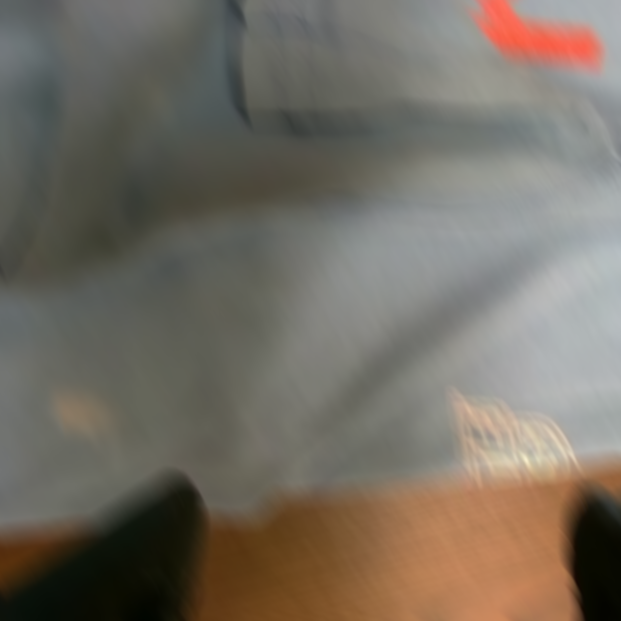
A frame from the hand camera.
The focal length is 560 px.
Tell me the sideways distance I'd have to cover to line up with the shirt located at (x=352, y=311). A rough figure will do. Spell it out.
one centimetre left

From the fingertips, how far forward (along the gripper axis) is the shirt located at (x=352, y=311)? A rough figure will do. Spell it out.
eight centimetres

